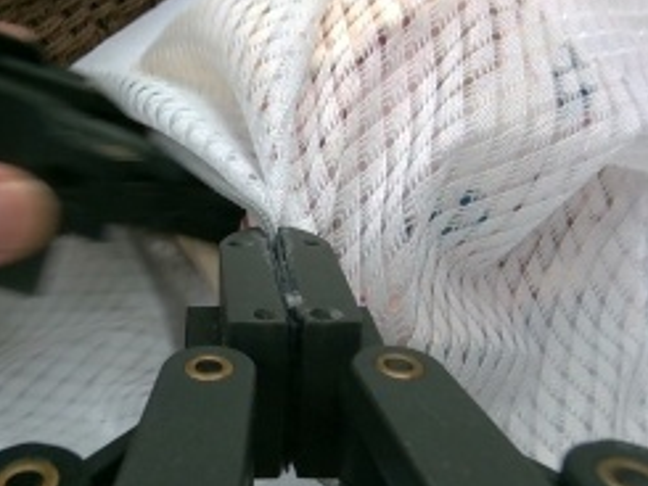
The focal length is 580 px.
Taking depth into account, the surface at [374, 328] and the surface at [625, 194] are 0.131 m apart.
The scene depth at the surface at [363, 165] is 0.137 m.
The surface at [625, 194] sits 0.186 m from the camera.
Of the surface at [183, 117] and the surface at [43, 136], the shallower in depth is the surface at [43, 136].
The Euclidean distance from the surface at [527, 104] to the surface at [363, 165] measures 0.044 m.
